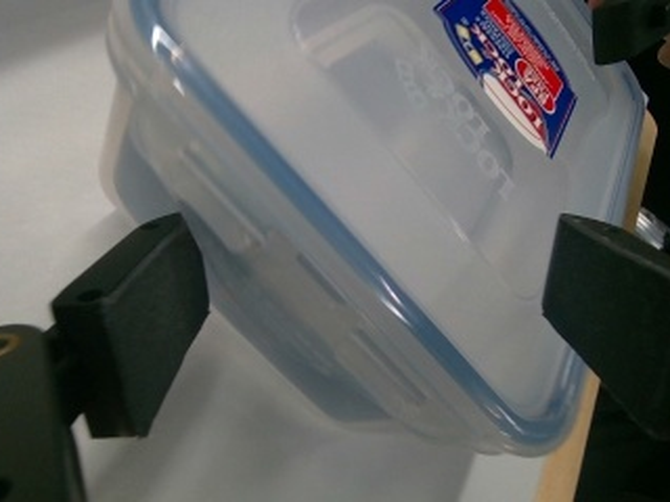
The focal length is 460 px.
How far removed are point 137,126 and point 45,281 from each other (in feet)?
0.211

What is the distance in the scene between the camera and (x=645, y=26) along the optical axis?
17.0 centimetres

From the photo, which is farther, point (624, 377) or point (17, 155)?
point (17, 155)

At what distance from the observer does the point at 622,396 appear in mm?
82

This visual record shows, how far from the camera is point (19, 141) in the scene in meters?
0.141

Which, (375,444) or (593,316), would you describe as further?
(375,444)

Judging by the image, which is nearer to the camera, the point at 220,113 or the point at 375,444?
the point at 220,113

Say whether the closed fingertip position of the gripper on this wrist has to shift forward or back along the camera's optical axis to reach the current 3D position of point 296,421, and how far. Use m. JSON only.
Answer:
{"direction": "forward", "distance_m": 0.024}

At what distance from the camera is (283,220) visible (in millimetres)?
82

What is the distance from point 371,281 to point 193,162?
1.55 inches

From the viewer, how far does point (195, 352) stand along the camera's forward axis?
0.133m

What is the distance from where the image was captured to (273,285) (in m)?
0.095

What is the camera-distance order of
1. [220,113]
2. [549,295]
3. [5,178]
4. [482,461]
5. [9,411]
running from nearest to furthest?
[9,411], [220,113], [549,295], [5,178], [482,461]

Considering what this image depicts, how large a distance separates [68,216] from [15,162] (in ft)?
0.076

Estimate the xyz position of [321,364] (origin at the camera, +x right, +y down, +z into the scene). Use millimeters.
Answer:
(-4, 30, 119)

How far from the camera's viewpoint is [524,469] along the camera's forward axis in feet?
0.527

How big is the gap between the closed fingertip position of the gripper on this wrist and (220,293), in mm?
42

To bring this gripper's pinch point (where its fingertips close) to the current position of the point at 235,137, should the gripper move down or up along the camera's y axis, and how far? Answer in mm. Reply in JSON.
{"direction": "up", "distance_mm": 22}

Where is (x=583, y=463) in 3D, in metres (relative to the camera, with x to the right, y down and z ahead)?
(0.100, 0.085, 0.179)

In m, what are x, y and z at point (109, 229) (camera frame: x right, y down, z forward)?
(-0.069, -0.007, 0.140)

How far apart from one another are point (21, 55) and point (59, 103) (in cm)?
2.2

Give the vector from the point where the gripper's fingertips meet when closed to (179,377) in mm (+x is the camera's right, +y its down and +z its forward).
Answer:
(-56, 33, 17)

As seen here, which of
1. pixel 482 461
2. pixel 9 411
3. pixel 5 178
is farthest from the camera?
pixel 482 461

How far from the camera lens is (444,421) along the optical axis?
10.4 centimetres

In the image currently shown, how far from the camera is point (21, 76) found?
151 mm

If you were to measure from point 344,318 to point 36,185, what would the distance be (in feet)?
0.354
